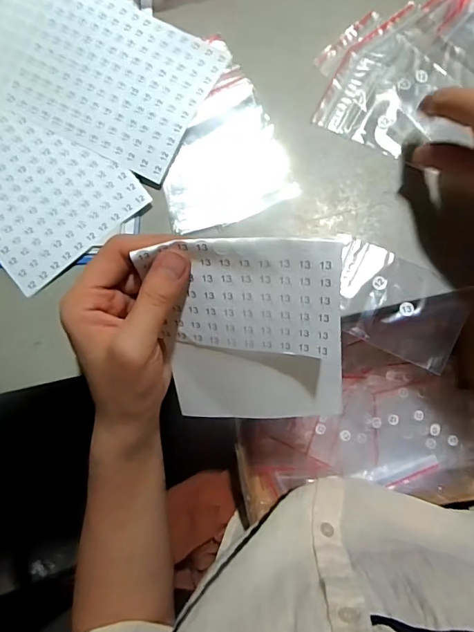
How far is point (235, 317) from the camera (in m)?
0.296
